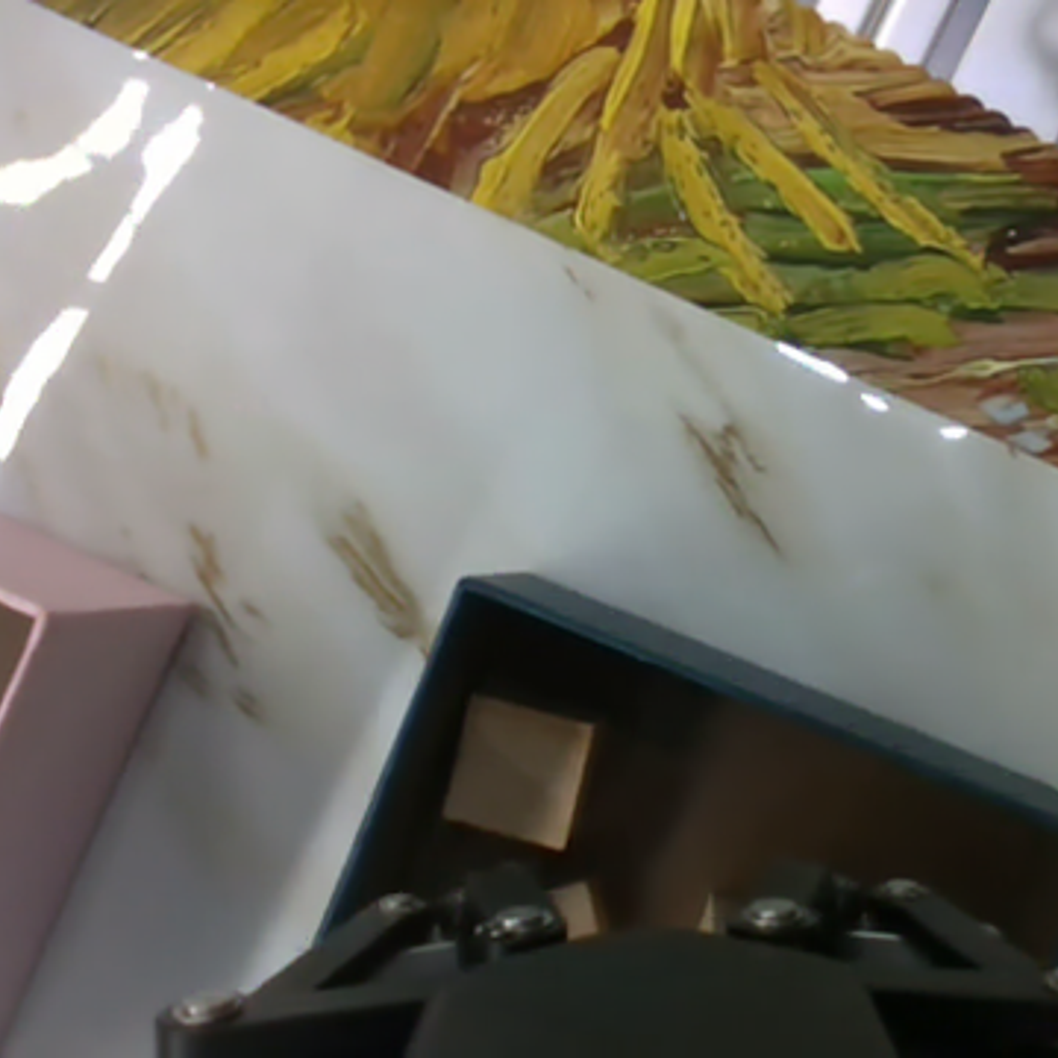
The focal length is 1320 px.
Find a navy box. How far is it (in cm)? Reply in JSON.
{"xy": [750, 774], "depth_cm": 33.7}
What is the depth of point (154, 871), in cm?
35.0
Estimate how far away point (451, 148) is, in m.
0.351
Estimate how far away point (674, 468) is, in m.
0.344
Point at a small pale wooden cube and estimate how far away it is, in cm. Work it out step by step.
Location: (521, 765)
Endpoints: (460, 756), (579, 789)
Apparent size = √((579 - 460)² + (789 - 756)²) = 123 px
Real size ≈ 2.9 cm
Depth = focal length × real size / apparent size = 1320 × 2.9 / 123 = 31.1 cm
